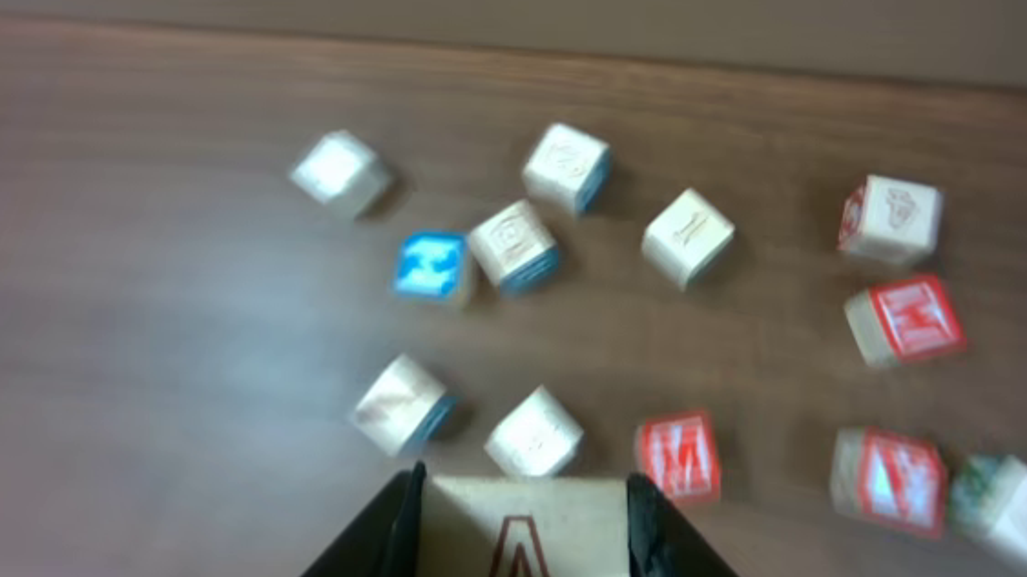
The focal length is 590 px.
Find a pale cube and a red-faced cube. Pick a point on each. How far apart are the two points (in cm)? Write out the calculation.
Pale cube: at (340, 174), depth ~ 31.7 cm
Red-faced cube: at (677, 440), depth ~ 25.8 cm
Offset across the image ~ 20.9 cm
Depth offset = 31.7 - 25.8 = 5.9 cm
Straight-line distance = sqrt(offset across the image**2 + depth offset**2) = sqrt(20.9**2 + 5.9**2) = 21.7 cm
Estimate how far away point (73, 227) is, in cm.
36.9
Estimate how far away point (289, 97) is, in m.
0.37
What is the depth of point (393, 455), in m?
0.30
